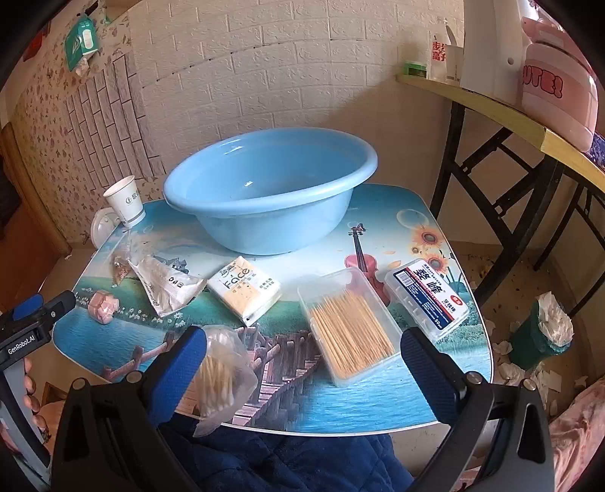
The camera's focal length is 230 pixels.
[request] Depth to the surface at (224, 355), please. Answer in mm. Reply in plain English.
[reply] Roughly 162mm.
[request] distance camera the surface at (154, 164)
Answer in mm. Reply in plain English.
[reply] 767mm from the camera.
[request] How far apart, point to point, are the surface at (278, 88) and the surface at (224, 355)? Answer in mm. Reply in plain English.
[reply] Roughly 710mm.
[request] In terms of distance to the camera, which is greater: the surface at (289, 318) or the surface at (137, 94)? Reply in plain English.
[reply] The more distant is the surface at (137, 94).
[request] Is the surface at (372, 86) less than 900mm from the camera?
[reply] yes
